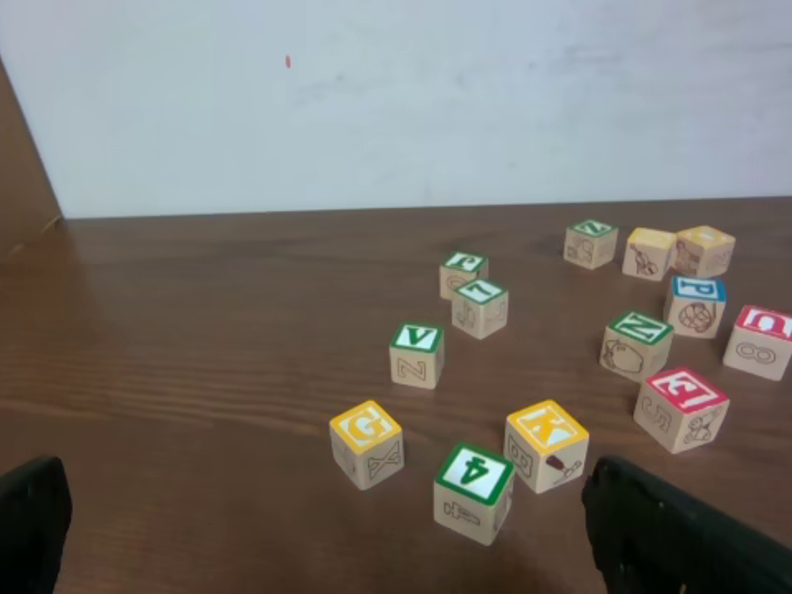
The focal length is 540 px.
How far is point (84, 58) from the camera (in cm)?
60.5
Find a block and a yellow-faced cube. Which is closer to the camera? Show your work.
Block: pixel (474, 479), depth ≈ 25.4 cm
Yellow-faced cube: pixel (363, 429), depth ≈ 29.0 cm
Compare the depths: 25.4 < 29.0
Closer: block
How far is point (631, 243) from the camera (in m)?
0.43
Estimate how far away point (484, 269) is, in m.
0.43
